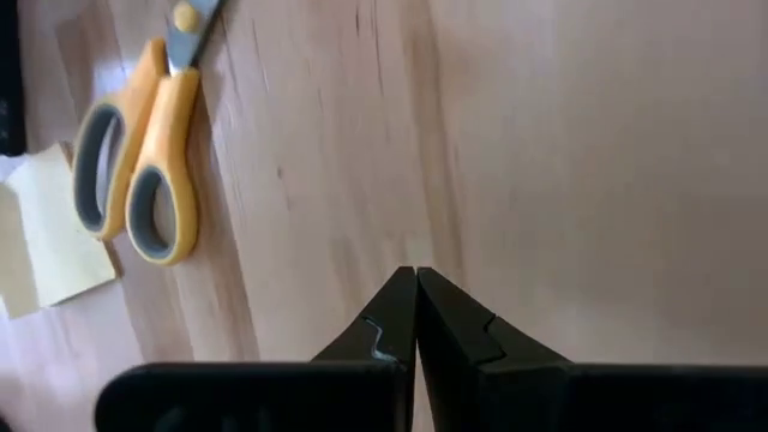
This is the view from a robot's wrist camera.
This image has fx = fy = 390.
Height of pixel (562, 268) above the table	0.0 cm
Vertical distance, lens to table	12.4 cm
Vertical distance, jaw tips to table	2.5 cm
